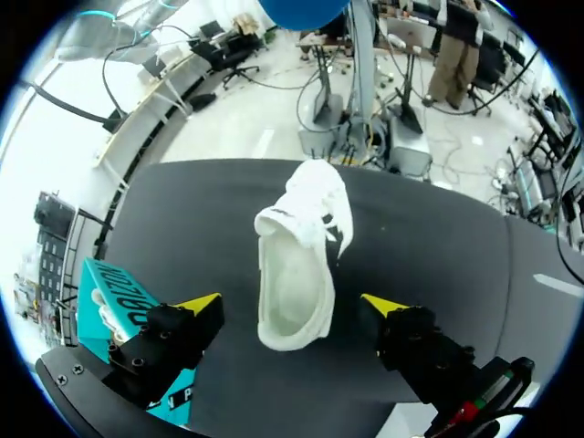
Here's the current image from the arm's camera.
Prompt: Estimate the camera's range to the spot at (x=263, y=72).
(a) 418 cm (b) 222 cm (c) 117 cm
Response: (b)

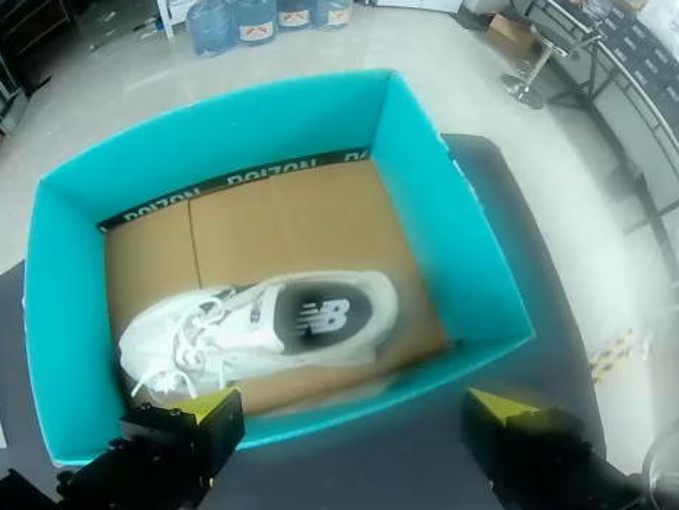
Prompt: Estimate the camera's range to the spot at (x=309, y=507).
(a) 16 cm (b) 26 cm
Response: (b)

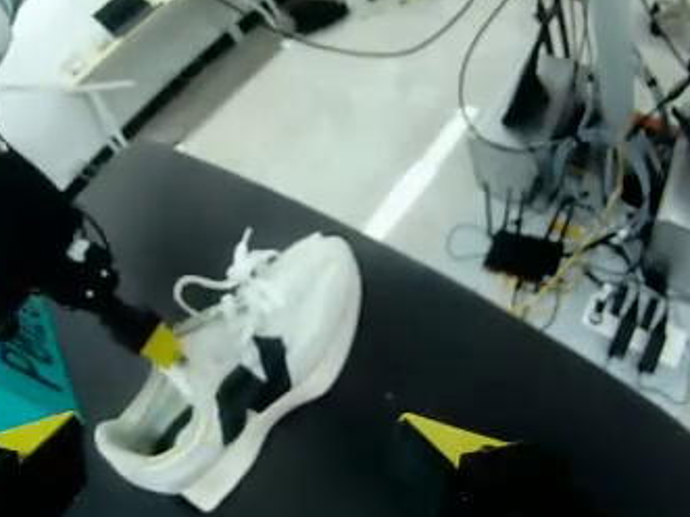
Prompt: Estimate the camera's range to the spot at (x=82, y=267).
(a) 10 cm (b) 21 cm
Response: (b)

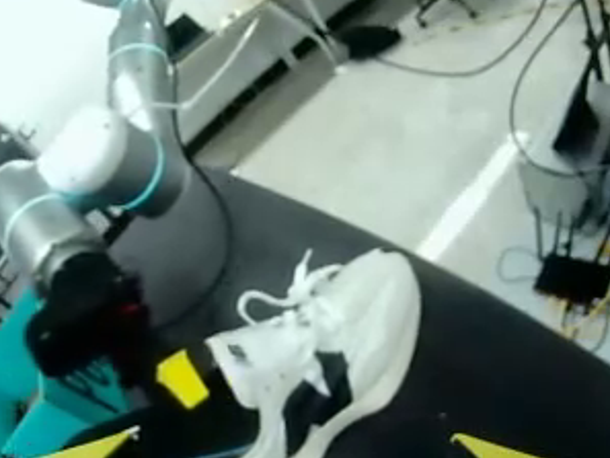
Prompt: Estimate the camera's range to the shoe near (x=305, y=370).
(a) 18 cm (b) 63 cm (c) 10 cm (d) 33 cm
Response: (d)

